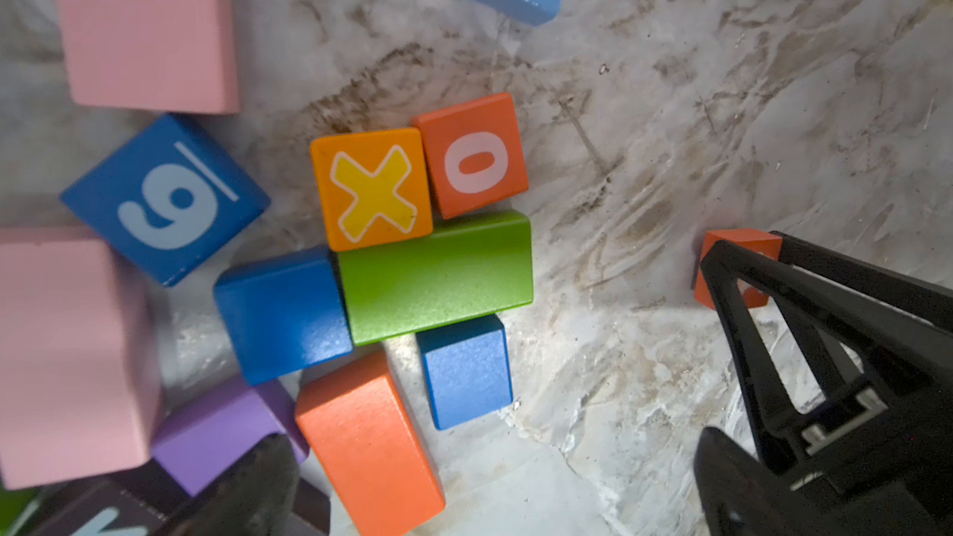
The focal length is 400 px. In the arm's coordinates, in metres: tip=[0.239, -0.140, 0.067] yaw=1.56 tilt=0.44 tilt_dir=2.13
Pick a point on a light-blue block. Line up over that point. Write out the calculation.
Light-blue block: pixel (463, 349)
Going straight down, the gripper lands at: (449, 359)
Gap right in the picture: about 0.004 m
Gap up in the picture: about 0.002 m
Picture right, in the arm's axes = (cos(yaw), sin(yaw)) = (cos(1.56), sin(1.56)) = (0.011, 1.000)
Picture up, in the arm's axes = (-sin(yaw), cos(yaw)) = (-1.000, 0.011)
Move = gap right * picture right + gap up * picture up = 0.004 * (0.011, 1.000) + 0.002 * (-1.000, 0.011) = (-0.002, 0.004) m
New position = tip + move = (0.239, -0.140) + (-0.002, 0.004) = (0.237, -0.136) m
Length of the move = sqrt((-0.002)^2 + 0.004^2) = 0.004 m
Lined up before the move (within 0.02 m)? 0.004 < 0.02, so yes
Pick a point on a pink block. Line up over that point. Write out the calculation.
Pink block: pixel (49, 302)
Going straight down, the gripper lands at: (449, 359)
Gap right in the picture: about -0.094 m
Gap up in the picture: about 0.034 m
Picture right, in the arm's axes = (cos(yaw), sin(yaw)) = (cos(1.56), sin(1.56)) = (0.011, 1.000)
Picture up, in the arm's axes = (-sin(yaw), cos(yaw)) = (-1.000, 0.011)
Move = gap right * picture right + gap up * picture up = -0.094 * (0.011, 1.000) + 0.034 * (-1.000, 0.011) = (-0.035, -0.094) m
New position = tip + move = (0.239, -0.140) + (-0.035, -0.094) = (0.204, -0.234) m
Length of the move = sqrt((-0.035)^2 + (-0.094)^2) = 0.100 m
Lined up before the move (within 0.02 m)? 0.100 >= 0.02, so no
